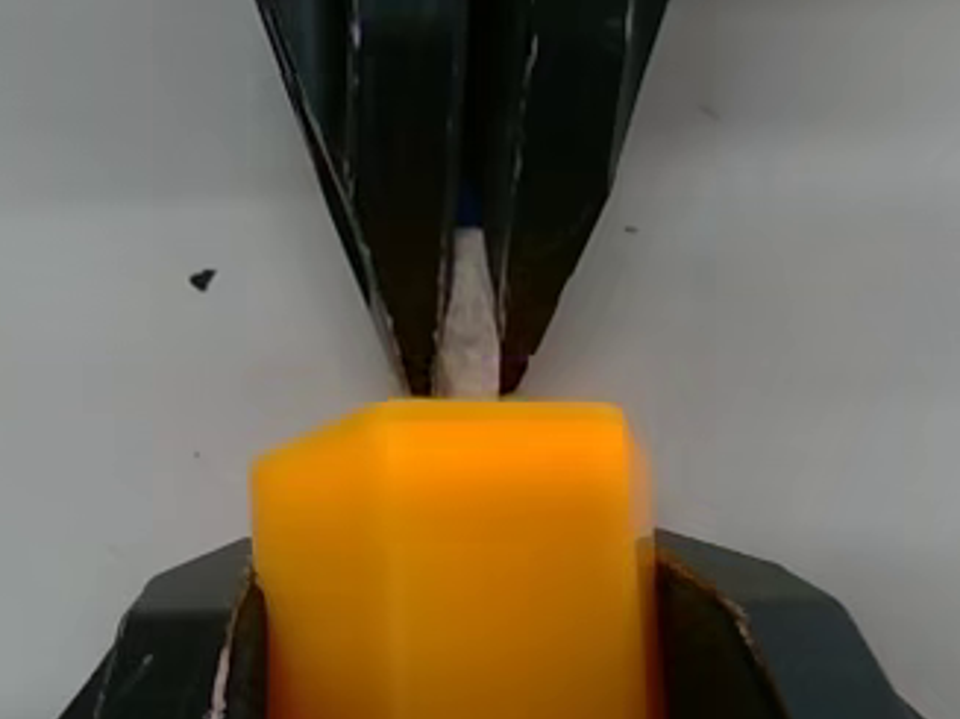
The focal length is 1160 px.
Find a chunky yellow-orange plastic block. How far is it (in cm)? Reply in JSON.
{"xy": [447, 561], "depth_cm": 7.7}
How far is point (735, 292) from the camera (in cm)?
10.9
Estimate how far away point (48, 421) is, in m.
0.106
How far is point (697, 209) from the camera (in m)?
0.111
